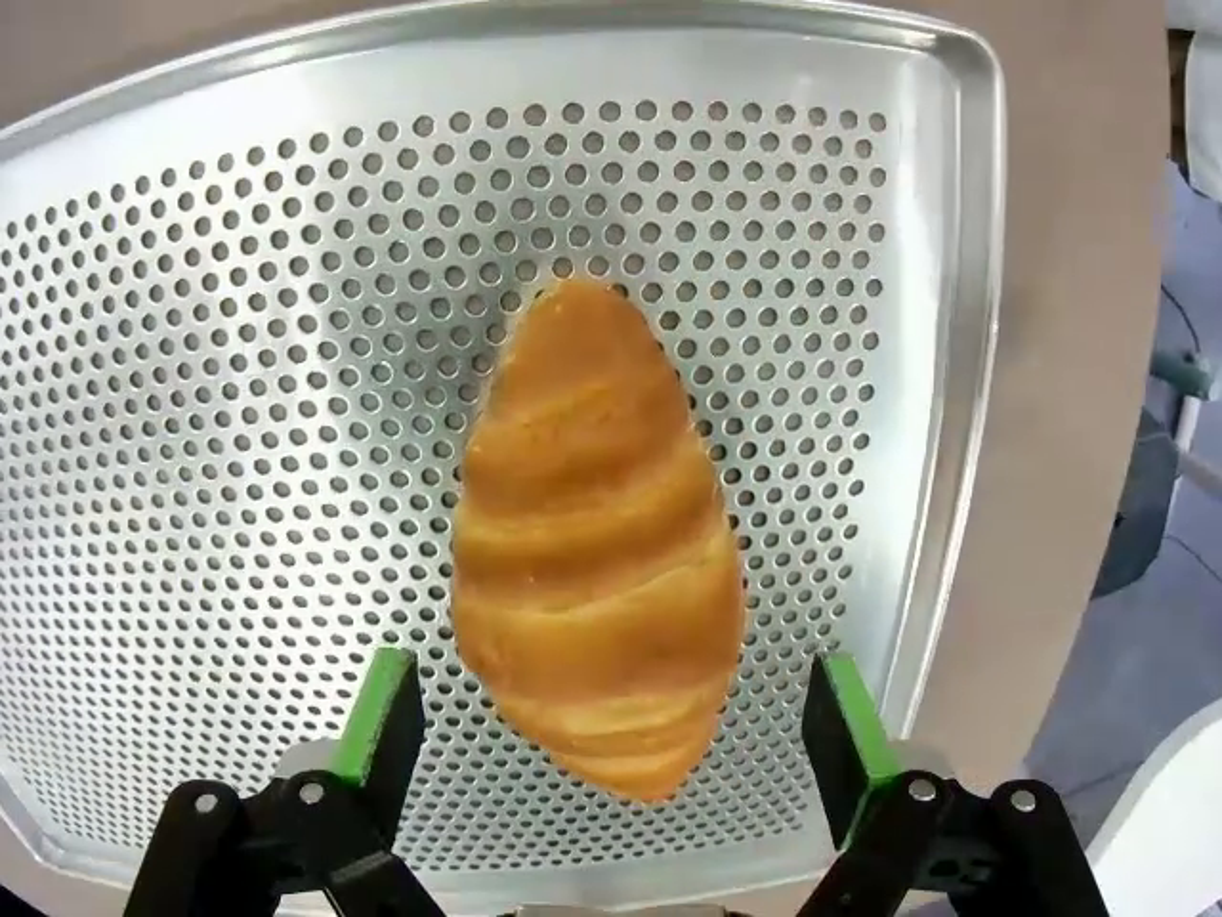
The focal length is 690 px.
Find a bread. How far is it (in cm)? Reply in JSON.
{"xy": [596, 537], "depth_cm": 13.7}
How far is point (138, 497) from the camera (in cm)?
16.4
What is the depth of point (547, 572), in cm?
13.9
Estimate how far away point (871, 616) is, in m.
0.204
